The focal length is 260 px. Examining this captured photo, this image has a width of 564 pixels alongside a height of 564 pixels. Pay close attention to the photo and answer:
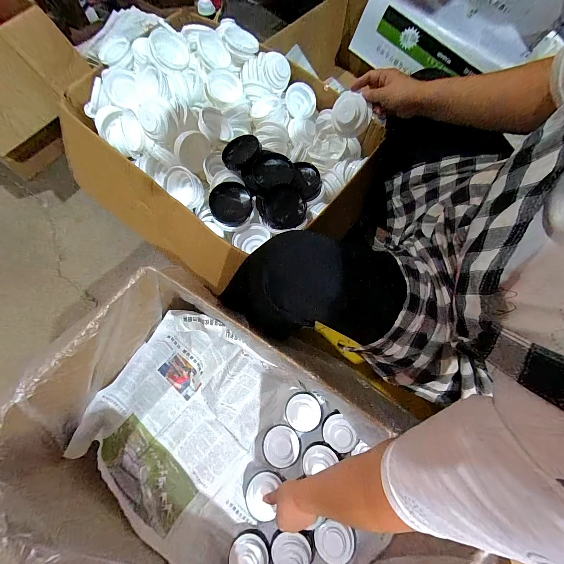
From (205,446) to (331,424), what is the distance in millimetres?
297

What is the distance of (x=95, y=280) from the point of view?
818 millimetres

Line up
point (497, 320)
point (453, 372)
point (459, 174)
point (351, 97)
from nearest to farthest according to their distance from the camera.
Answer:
point (497, 320) < point (453, 372) < point (459, 174) < point (351, 97)

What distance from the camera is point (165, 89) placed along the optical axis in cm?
55.4

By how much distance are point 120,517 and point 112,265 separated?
671 mm

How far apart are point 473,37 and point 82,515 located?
1597 mm

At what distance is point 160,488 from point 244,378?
0.946ft

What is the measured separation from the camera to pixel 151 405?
2.082ft

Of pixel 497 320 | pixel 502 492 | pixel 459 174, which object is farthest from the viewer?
pixel 459 174

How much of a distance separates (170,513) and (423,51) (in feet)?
5.023

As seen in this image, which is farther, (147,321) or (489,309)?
(147,321)

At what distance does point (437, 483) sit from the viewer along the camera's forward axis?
230 millimetres

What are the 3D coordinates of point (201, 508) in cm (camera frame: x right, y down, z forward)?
(-17.5, 49.0, 57.1)

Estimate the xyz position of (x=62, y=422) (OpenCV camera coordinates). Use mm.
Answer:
(-404, 259, 485)

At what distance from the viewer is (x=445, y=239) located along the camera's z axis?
15.85 inches

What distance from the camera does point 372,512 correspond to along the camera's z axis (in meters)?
0.320

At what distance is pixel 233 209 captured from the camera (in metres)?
0.540

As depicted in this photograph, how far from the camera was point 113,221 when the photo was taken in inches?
36.46

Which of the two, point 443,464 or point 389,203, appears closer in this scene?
point 443,464

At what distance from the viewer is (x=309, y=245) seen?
60.8 centimetres

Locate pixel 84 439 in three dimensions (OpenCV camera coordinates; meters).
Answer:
(-0.430, 0.343, 0.573)

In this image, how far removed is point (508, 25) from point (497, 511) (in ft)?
3.843

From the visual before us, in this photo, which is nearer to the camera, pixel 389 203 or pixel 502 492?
pixel 502 492
